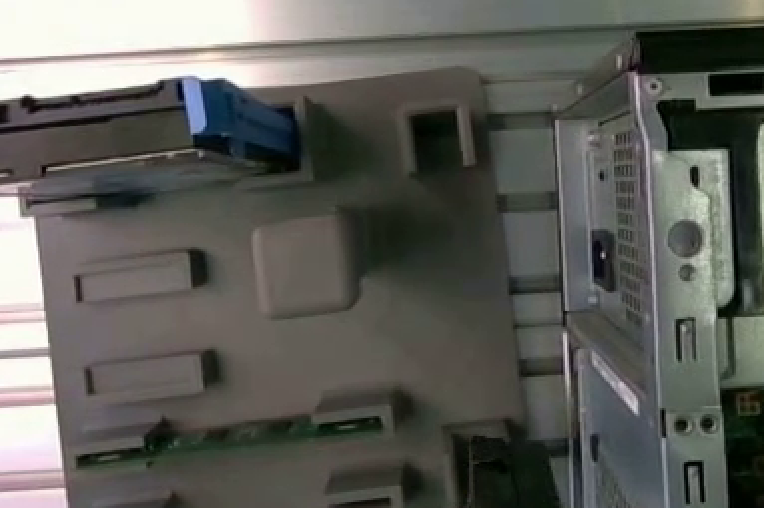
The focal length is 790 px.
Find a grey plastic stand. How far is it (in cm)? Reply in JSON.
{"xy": [328, 299], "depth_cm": 23.5}
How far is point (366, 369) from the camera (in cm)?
37.2
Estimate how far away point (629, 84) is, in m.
0.238
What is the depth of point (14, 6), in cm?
38.1
